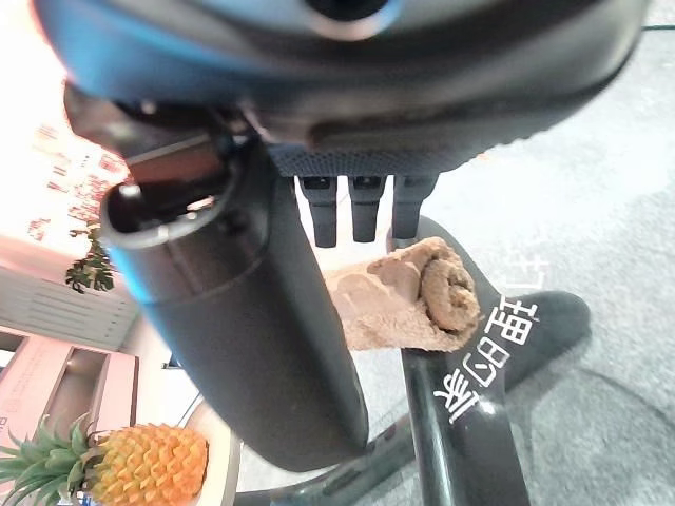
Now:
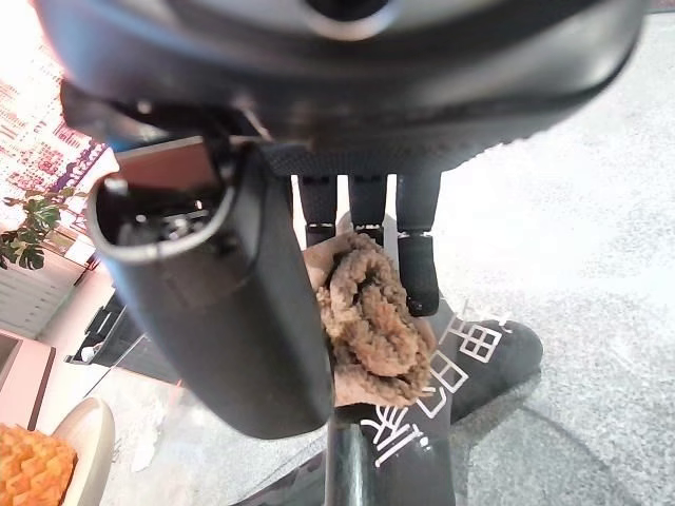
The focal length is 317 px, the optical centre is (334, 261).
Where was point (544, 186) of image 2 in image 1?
[579, 149]
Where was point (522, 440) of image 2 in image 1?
[579, 397]
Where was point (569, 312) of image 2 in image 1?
[614, 273]
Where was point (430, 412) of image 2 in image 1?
[485, 382]
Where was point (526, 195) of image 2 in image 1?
[561, 161]
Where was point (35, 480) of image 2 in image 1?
[185, 462]
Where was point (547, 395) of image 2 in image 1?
[600, 354]
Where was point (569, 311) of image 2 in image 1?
[614, 272]
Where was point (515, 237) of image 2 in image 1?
[554, 205]
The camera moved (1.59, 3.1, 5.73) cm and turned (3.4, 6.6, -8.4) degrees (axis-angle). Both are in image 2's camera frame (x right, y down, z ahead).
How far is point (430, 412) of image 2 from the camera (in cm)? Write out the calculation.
Same point in image 1: (485, 382)
Lens distortion: small
Without the rotation = (485, 382) rotated by (-3.4, -6.6, 8.4) degrees = (426, 416)
Shift in x = 426 - 430 = -4 px, too small to triangulate
Estimated depth ~ 16.4 cm
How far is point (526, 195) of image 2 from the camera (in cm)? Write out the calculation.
Same point in image 1: (561, 161)
Lens distortion: small
Without the rotation = (561, 161) rotated by (-3.4, -6.6, 8.4) degrees = (517, 216)
Shift in y = 216 - 195 = 21 px
Pixels from centre = 216 - 261 = -45 px
Depth = (focal length * move down - pixels from centre * move ahead) / shift = (317 * 3.1 - (-45) * 5.73) / 21 = (982.7 - (-257.85)) / 21 = 1240.55 / 21 = 59.1 cm
